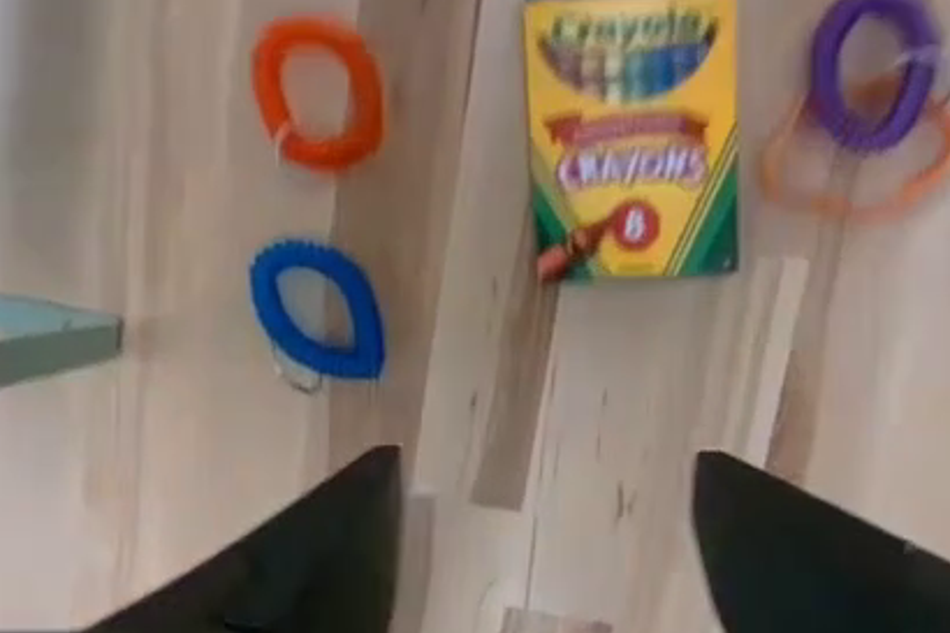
The face-up Crayola box at 629,47: nearer than 130 millimetres to the end effector's fingertips?

No.

do i go right to grab the orange coil at 300,33?

No.

How far must you still advance to be level with the orange coil at 300,33 (mm)?

193

